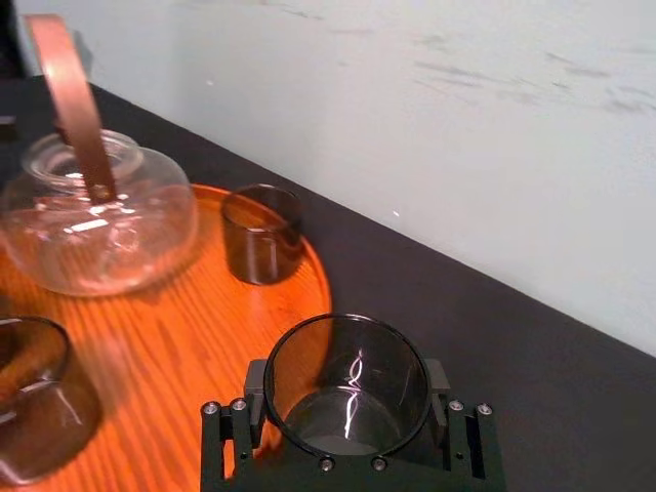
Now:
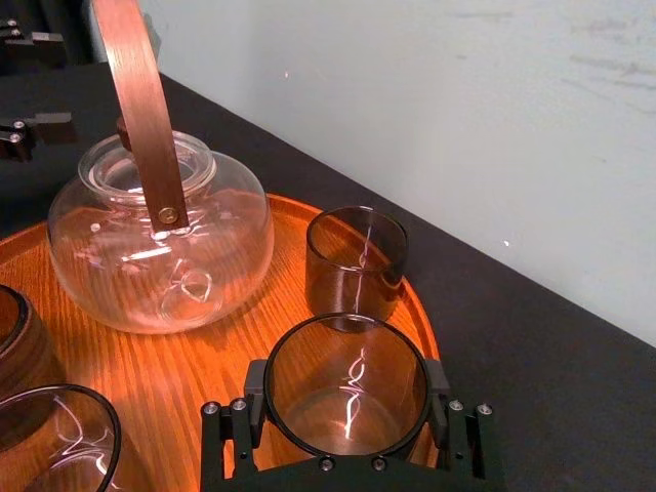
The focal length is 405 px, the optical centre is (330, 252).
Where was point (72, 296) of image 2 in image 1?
[23, 269]
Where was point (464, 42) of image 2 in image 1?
[343, 53]
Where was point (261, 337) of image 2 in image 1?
[190, 295]
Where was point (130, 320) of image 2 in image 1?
[75, 285]
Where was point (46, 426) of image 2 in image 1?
[8, 369]
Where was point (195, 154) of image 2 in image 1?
[124, 148]
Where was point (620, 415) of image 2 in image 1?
[467, 327]
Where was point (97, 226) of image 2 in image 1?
[43, 205]
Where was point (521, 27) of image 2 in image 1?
[380, 40]
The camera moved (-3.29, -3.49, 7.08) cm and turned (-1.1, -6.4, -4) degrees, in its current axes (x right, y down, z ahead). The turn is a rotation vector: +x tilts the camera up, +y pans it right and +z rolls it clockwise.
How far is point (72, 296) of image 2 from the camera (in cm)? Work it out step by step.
Same point in image 1: (23, 269)
Lens distortion: small
Corrected for the turn = (23, 269) rotated by (1.1, 6.4, 4) degrees = (89, 242)
Disparity in y = 242 − 296 = -54 px
Pixels from centre = 242 − 252 = -10 px
Depth = (focal length × move down − pixels from centre × move ahead) / disparity = (405 × (-3.49) − (-10) × 7.08) / (-54) = (-1413.45 − (-70.8)) / (-54) = -1342.65 / (-54) = 24.9 cm
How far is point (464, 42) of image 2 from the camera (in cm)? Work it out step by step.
Same point in image 1: (343, 53)
Lens distortion: small
Corrected for the turn = (343, 53) rotated by (1.1, 6.4, 4) degrees = (403, 44)
Disparity in x = 403 − 464 = -61 px
Pixels from centre = 403 − 330 = 73 px
Depth = (focal length × move right − pixels from centre × move ahead) / disparity = (405 × (-3.29) − 73 × 7.08) / (-61) = (-1332.45 − 516.84) / (-61) = -1849.29 / (-61) = 30.3 cm
